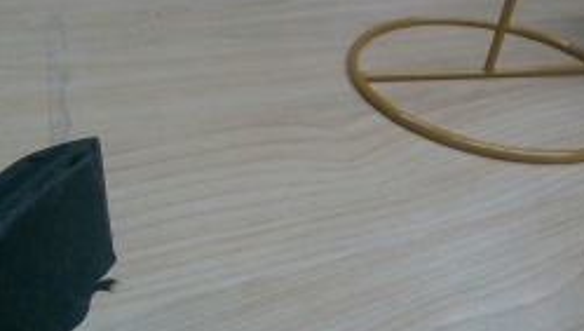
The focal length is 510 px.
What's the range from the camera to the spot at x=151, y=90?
about 262 mm
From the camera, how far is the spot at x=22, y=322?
about 68 mm
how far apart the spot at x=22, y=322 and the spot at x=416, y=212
about 154 mm
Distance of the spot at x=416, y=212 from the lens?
about 197 mm
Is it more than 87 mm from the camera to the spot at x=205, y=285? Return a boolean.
true
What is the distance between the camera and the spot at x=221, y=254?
about 177 mm
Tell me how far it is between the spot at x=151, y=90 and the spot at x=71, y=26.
about 101 mm
